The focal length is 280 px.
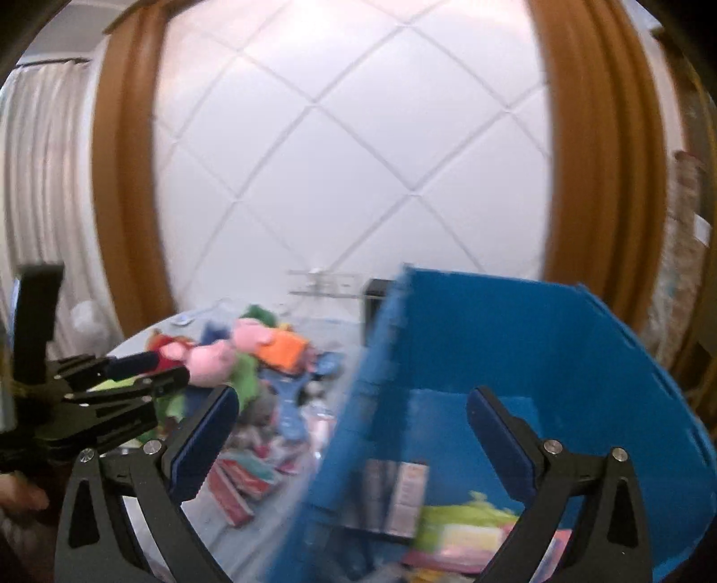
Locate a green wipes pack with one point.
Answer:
[466, 529]

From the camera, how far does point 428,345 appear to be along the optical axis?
1.949ft

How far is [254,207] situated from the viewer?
815mm

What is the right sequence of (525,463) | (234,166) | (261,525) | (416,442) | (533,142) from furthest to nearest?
(234,166), (533,142), (416,442), (261,525), (525,463)

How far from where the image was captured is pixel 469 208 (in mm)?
740

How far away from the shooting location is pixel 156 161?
0.784m

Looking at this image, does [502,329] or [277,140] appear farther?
[277,140]

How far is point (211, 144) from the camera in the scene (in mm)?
737

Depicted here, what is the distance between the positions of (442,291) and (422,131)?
0.497m

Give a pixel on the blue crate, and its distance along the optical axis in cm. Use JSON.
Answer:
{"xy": [516, 341], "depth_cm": 53.5}

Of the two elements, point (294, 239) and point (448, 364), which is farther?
point (294, 239)

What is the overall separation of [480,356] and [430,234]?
40.5 centimetres

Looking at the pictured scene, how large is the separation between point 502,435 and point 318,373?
0.564 m

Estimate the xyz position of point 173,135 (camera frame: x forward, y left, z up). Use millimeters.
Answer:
(738, 683, 631)

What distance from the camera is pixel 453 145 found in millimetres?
681

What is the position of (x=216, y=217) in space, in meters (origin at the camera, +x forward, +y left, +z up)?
(0.828, 0.467, 0.288)

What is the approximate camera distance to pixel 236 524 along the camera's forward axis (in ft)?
1.032

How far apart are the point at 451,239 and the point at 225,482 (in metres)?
0.830

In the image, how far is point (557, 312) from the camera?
469 mm
